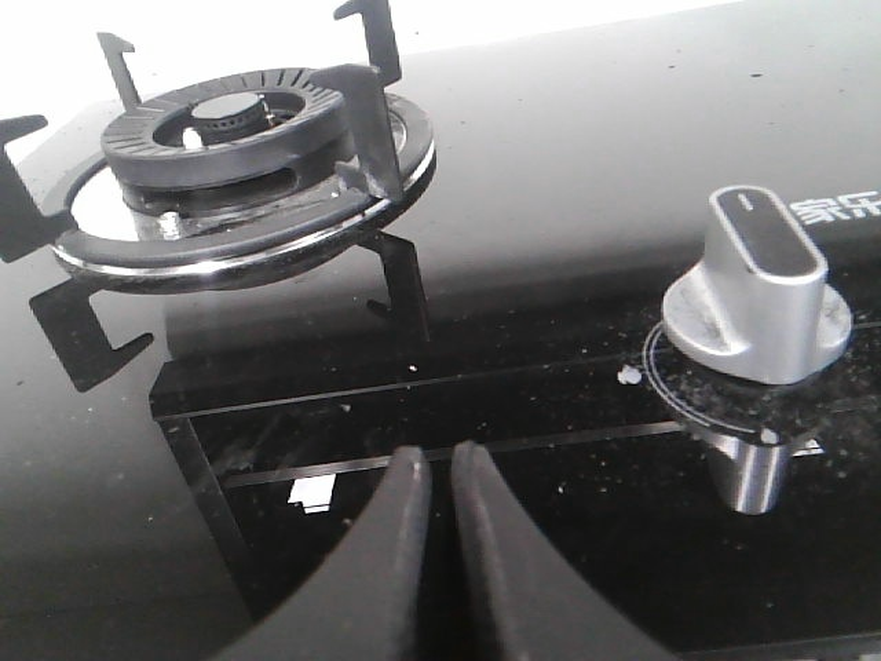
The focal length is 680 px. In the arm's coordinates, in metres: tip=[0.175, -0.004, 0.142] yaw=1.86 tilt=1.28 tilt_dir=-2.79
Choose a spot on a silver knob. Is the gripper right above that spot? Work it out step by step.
Silver knob: pixel (756, 288)
Spot straight below the gripper: (467, 607)
Offset right in the picture: about 0.069 m
Offset up in the picture: about 0.047 m
Picture right, in the arm's axes = (cos(yaw), sin(yaw)) = (cos(1.86), sin(1.86)) = (-0.285, 0.958)
Picture up, in the arm's axes = (-sin(yaw), cos(yaw)) = (-0.958, -0.285)
Move = offset right * picture right + offset up * picture up = 0.069 * (-0.285, 0.958) + 0.047 * (-0.958, -0.285) = (-0.065, 0.053) m
Target = tip + move = (0.175, -0.004) + (-0.065, 0.053) = (0.110, 0.049) m
Distance to move = sqrt((-0.065)^2 + 0.053^2) = 0.084 m
Lined up (within 0.02 m)? 0.084 >= 0.02, so no
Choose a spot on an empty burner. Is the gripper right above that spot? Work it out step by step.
Empty burner: pixel (227, 152)
Spot straight below the gripper: (467, 607)
Offset right in the picture: about -0.090 m
Offset up in the picture: about 0.188 m
Picture right, in the arm's axes = (cos(yaw), sin(yaw)) = (cos(1.86), sin(1.86)) = (-0.285, 0.958)
Picture up, in the arm's axes = (-sin(yaw), cos(yaw)) = (-0.958, -0.285)
Move = offset right * picture right + offset up * picture up = -0.090 * (-0.285, 0.958) + 0.188 * (-0.958, -0.285) = (-0.154, -0.140) m
Target = tip + move = (0.175, -0.004) + (-0.154, -0.140) = (0.021, -0.144) m
Distance to move = sqrt((-0.154)^2 + (-0.140)^2) = 0.208 m
Lined up (within 0.02 m)? 0.208 >= 0.02, so no
